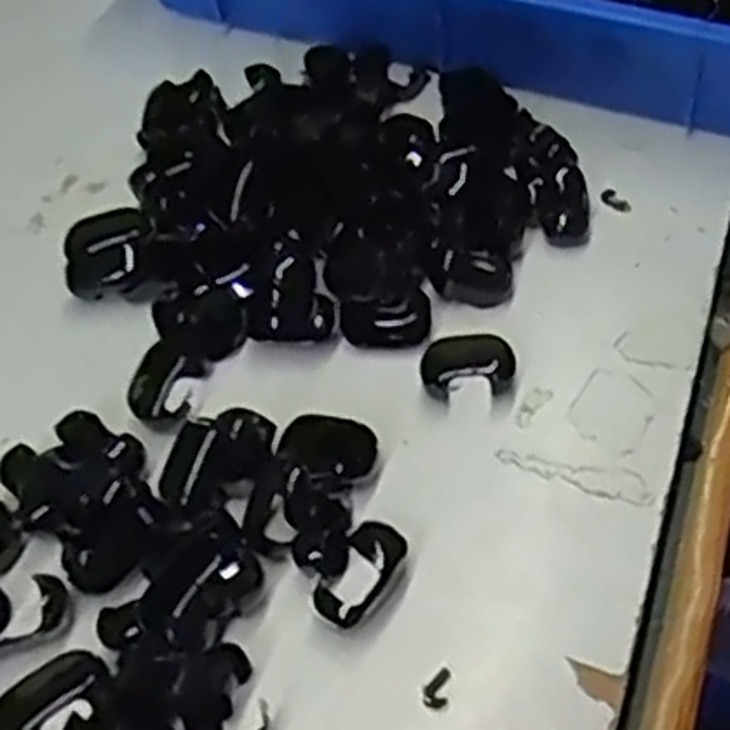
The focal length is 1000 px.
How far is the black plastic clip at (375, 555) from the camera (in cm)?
39.8
